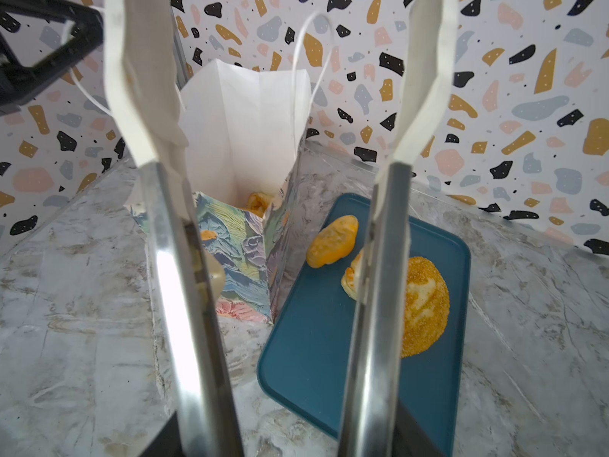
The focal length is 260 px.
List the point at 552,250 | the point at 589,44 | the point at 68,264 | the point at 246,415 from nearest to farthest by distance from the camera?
the point at 246,415
the point at 589,44
the point at 68,264
the point at 552,250

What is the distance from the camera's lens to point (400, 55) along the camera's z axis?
462mm

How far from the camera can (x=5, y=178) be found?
1.433 ft

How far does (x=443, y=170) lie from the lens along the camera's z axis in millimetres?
580

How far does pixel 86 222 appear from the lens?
1.547 ft

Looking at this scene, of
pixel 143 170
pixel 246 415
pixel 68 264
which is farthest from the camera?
pixel 68 264

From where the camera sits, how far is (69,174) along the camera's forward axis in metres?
0.531

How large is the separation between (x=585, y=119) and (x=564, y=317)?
0.303 metres

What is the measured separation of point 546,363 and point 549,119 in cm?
36.5

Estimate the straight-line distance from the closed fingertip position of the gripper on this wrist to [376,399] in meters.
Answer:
0.046

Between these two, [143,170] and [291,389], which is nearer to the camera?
[143,170]

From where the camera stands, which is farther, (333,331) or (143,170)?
(333,331)

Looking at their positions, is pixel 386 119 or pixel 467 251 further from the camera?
pixel 386 119

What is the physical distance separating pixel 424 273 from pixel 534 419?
23.0 cm

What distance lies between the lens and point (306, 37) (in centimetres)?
50.3

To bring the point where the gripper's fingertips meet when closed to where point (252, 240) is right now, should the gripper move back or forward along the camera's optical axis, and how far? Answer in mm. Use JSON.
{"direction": "forward", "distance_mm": 124}

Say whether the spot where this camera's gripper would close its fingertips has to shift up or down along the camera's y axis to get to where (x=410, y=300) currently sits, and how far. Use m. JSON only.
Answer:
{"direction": "down", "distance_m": 0.049}

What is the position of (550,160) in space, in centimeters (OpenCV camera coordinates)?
(43.9, -11.3, 48.1)

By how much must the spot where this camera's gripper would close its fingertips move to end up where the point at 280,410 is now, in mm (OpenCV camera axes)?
(-28, 183, 256)

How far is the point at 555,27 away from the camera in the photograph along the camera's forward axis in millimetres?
368

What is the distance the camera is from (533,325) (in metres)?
0.449

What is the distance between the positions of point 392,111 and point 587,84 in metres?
0.272

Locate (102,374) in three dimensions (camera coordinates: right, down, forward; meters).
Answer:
(-0.288, 0.194, 0.350)

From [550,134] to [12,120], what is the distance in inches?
36.48

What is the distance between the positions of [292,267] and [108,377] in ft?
1.013

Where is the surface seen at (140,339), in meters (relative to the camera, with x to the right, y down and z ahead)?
(-0.251, 0.158, 0.378)

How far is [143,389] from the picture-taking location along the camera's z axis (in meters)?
0.347
